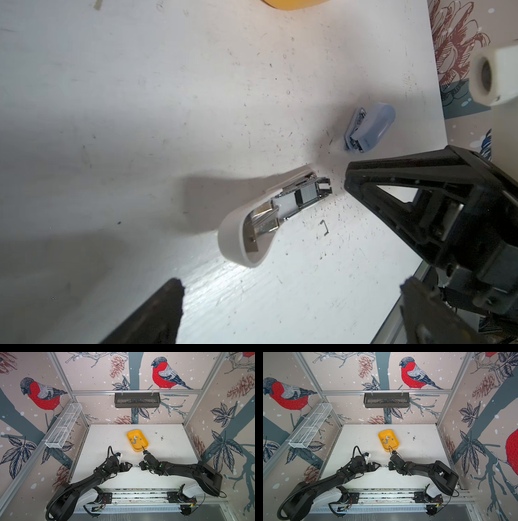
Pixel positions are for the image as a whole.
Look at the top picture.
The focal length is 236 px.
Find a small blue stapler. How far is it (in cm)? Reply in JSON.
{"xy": [369, 128], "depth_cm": 23.6}
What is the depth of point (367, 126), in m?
0.24
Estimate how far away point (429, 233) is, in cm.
16.2
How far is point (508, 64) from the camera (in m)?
0.12
